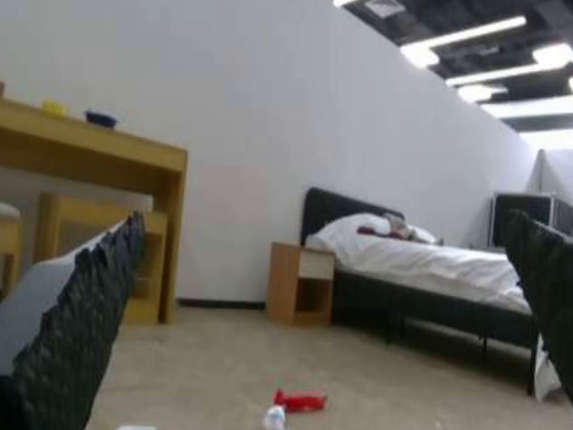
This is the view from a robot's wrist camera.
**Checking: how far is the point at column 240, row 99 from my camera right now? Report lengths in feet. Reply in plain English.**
Roughly 10.8 ft.

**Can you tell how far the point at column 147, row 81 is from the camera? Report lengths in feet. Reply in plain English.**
9.3 ft or so.

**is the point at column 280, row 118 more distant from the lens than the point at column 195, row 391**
Yes.

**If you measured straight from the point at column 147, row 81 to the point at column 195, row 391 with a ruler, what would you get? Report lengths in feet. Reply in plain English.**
Approximately 5.8 ft.

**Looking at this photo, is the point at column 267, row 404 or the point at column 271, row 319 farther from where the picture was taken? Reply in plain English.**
The more distant is the point at column 271, row 319.

